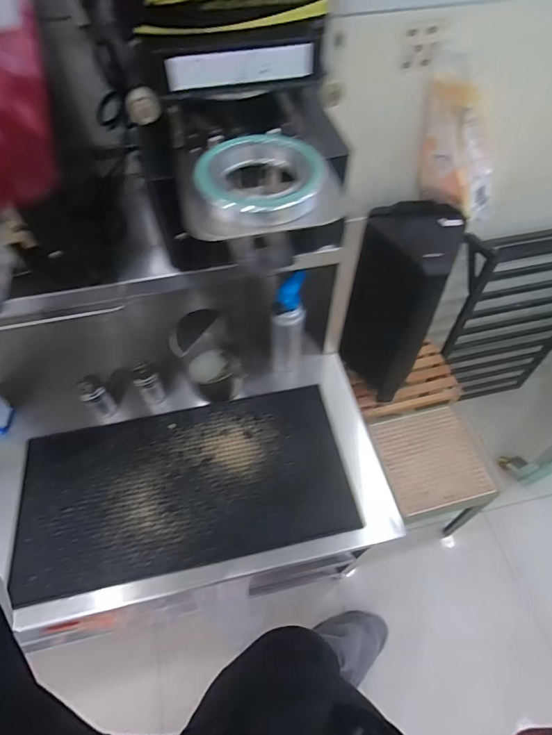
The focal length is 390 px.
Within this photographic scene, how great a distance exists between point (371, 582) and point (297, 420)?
3.126ft

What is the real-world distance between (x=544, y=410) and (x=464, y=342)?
512 millimetres

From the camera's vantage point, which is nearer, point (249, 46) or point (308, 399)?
point (249, 46)

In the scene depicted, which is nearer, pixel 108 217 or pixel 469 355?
pixel 108 217

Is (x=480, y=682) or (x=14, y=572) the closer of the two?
(x=14, y=572)

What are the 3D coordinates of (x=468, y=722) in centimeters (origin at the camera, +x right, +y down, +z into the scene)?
(59.6, 110.3, 122.4)

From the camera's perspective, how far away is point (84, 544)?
26.23 inches

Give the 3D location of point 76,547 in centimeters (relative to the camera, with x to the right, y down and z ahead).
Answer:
(-33.5, 30.2, 66.3)

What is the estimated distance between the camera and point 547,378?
1.71m

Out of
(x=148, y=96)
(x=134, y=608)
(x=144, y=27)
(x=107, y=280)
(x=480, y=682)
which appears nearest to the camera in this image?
(x=144, y=27)

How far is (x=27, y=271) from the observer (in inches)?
20.74

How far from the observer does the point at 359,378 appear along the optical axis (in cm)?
115.0

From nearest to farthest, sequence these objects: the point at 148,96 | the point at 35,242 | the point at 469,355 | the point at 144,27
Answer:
the point at 144,27, the point at 148,96, the point at 35,242, the point at 469,355

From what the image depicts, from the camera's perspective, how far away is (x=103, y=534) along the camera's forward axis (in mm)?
677

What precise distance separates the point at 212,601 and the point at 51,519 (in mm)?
352

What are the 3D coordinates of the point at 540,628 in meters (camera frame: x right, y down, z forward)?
(0.844, 0.833, 1.259)

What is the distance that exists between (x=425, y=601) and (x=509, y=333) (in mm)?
1042

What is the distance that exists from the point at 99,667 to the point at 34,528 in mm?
564

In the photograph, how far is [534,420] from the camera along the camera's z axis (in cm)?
171.1

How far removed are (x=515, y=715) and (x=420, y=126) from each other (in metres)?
1.66

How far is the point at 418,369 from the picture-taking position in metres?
1.39

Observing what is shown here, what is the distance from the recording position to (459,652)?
1315 millimetres

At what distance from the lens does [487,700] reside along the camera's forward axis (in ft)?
4.07
